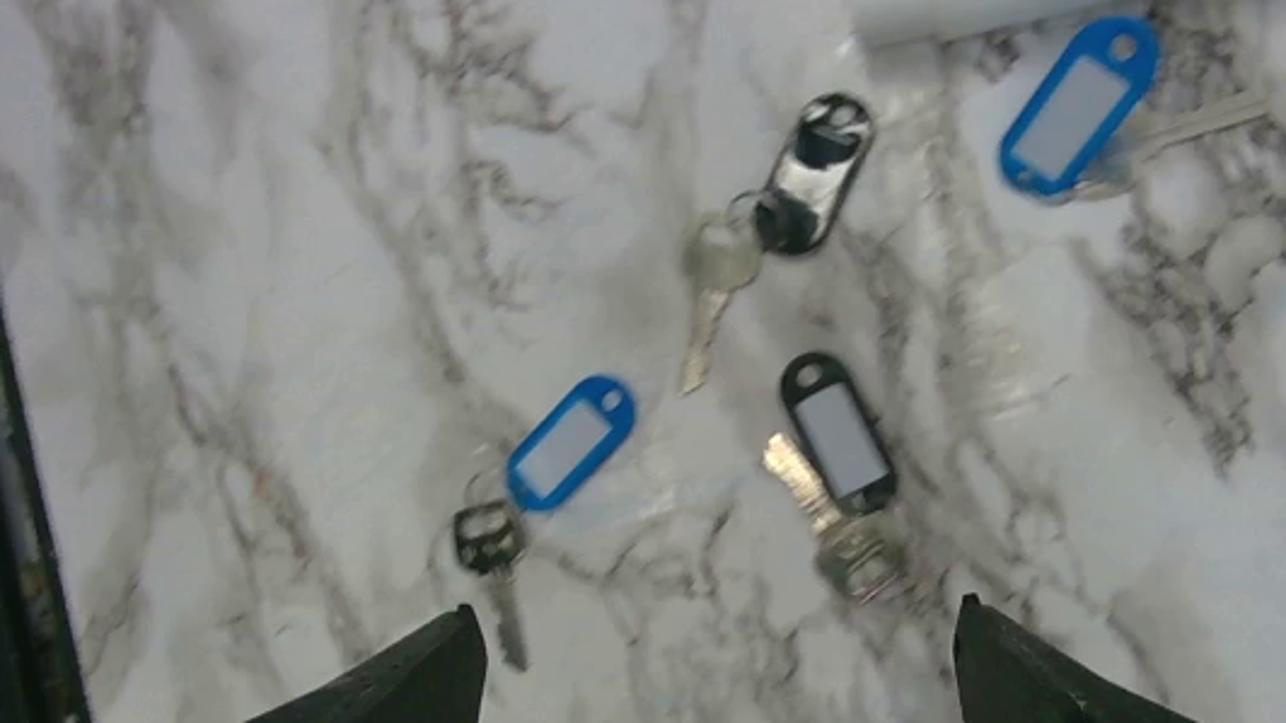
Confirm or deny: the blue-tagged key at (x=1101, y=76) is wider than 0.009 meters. yes
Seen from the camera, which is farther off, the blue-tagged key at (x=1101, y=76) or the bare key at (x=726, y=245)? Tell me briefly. The farther one is the bare key.
